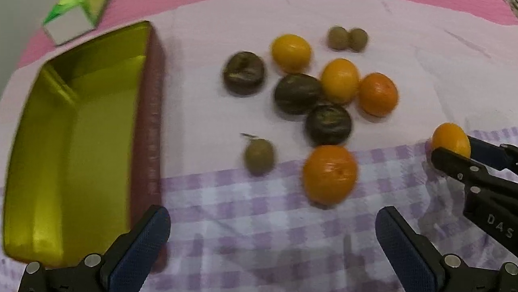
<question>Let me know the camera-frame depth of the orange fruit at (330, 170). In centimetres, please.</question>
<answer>15.8 centimeters</answer>
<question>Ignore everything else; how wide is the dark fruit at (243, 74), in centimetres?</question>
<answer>3.8 centimeters</answer>
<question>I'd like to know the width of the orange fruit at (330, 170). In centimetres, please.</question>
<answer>3.7 centimeters</answer>
